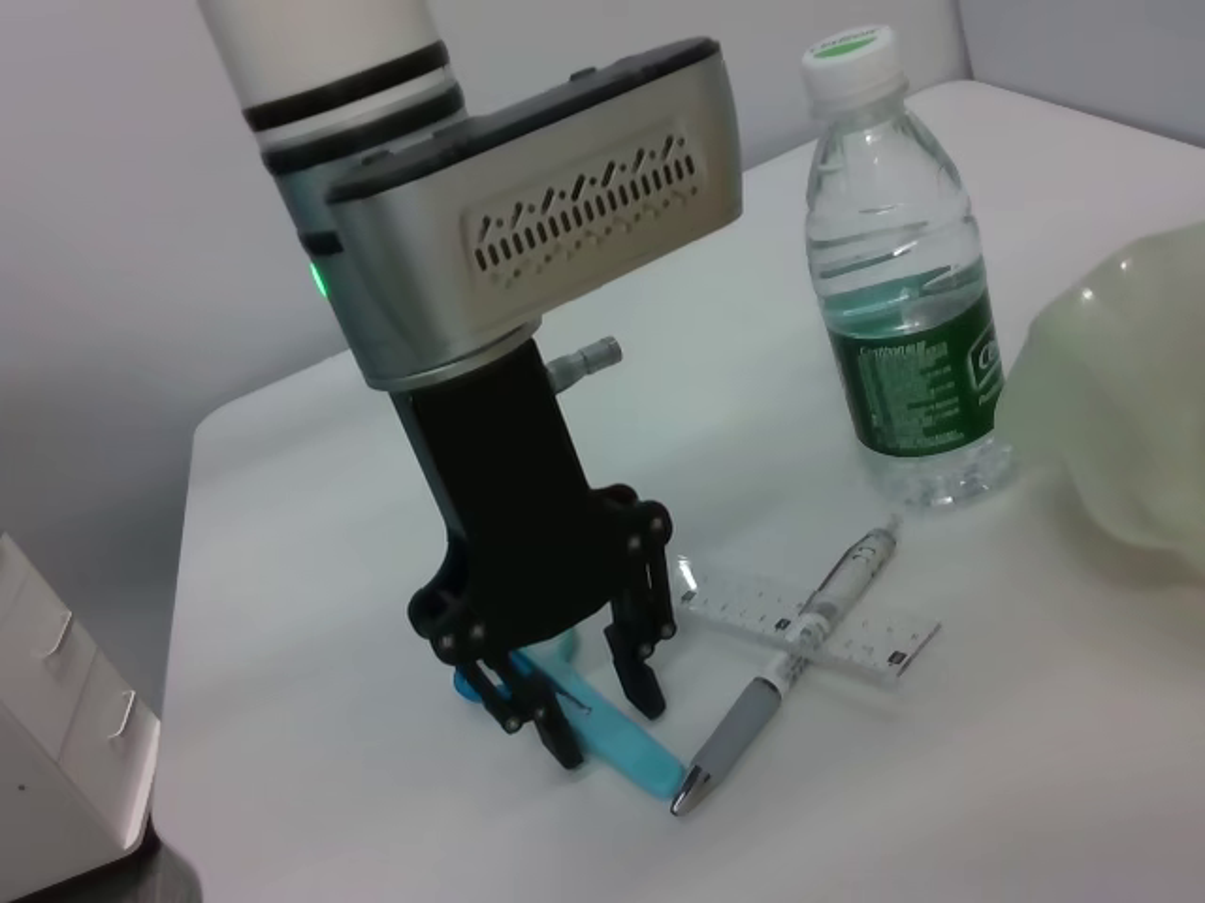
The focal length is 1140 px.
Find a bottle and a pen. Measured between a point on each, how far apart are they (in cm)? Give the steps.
Bottle: at (893, 230), depth ~ 39.2 cm
Pen: at (863, 559), depth ~ 42.6 cm
Offset across the image ~ 11.6 cm
Depth offset = 42.6 - 39.2 = 3.4 cm
Total distance = sqrt(offset across the image**2 + depth offset**2) = sqrt(11.6**2 + 3.4**2) = 12.1 cm
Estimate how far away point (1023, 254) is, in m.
0.591
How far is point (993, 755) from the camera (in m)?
0.347
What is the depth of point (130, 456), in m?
0.812
